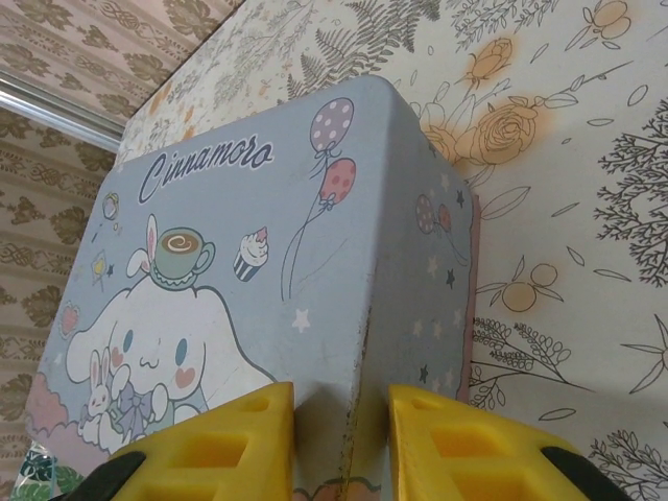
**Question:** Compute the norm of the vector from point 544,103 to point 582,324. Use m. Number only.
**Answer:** 0.084

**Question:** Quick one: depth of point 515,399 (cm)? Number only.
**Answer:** 13.3

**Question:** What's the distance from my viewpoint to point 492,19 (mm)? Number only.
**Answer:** 184

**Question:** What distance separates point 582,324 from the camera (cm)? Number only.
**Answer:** 12.5

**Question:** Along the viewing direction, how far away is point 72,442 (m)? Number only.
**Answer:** 0.173

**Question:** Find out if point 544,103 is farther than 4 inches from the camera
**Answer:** yep

